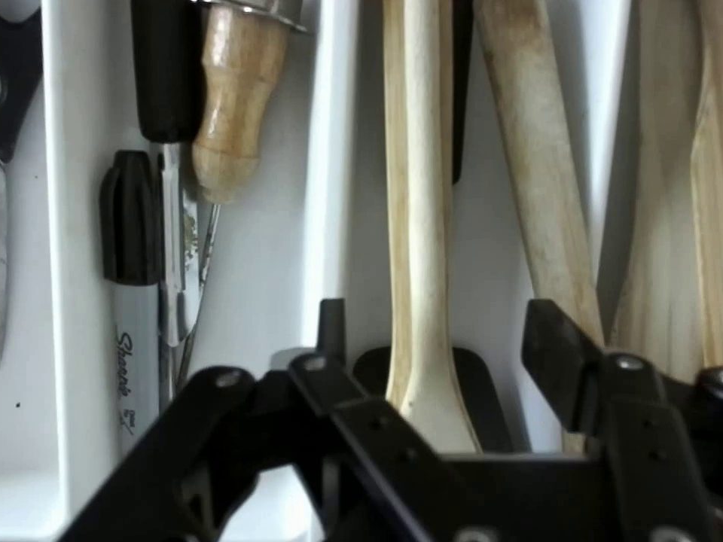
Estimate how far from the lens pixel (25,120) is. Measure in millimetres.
216 mm
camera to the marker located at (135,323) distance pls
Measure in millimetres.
217 mm
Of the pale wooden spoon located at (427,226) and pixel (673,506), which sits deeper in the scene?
The pale wooden spoon located at (427,226)
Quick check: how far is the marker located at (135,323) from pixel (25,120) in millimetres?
93 mm
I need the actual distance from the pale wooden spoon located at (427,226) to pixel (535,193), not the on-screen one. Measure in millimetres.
43 mm
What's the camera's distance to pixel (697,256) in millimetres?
207 mm
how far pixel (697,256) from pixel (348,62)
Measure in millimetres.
143 mm
